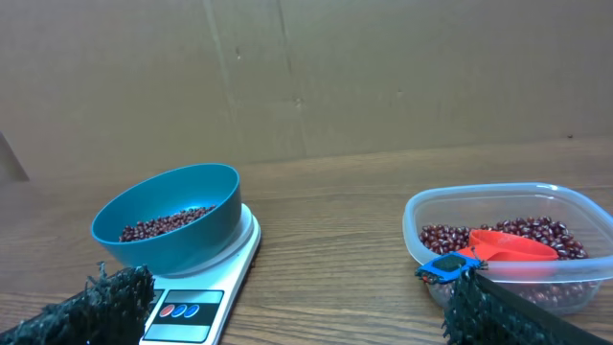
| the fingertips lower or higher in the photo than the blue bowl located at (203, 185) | Lower. |
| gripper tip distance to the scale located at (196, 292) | 275 mm. |
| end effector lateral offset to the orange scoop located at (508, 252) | Right: 159 mm. |
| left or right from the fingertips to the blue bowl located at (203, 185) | Left. |
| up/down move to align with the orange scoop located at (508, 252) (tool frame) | Down: 87 mm. |
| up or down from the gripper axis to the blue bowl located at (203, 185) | Down. |
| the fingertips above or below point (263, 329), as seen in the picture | Above. |
